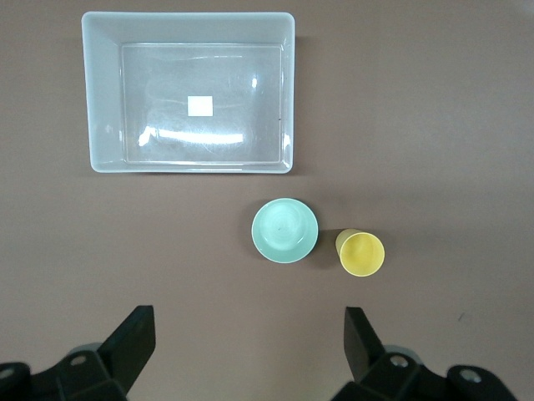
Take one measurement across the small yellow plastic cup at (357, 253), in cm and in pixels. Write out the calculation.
True size ≈ 8.1 cm
Opposite edges: (337, 253), (385, 253)
Size in pixels = 385 − 337 = 48 px
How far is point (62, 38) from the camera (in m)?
0.574
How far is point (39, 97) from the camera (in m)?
0.587
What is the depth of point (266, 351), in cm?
65.5
